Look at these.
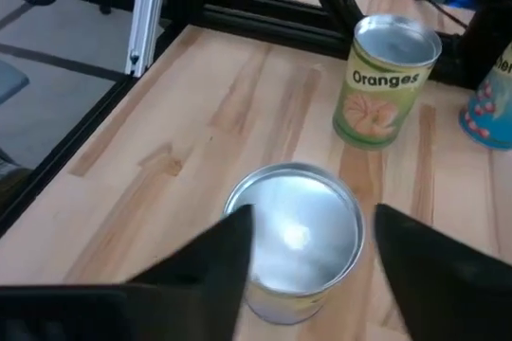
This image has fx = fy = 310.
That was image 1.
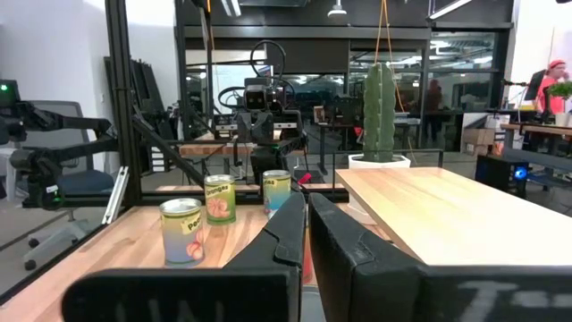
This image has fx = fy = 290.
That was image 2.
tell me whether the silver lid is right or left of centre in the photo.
left
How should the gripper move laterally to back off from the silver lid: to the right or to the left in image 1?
left
